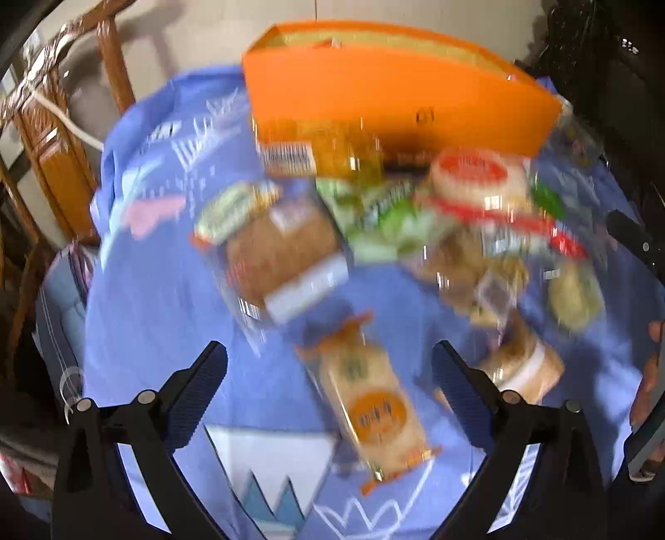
- The point at (x=214, y=101) is how far from the camera? Measure in centimeters.
= 32.5
- How far into the scene is the point at (x=315, y=275), counting from the camera? Measure in centimeters.
= 15.2
- Estimate the distance that separates the point at (x=274, y=196) and the point at (x=498, y=193). Measure in centimeters.
= 15.4
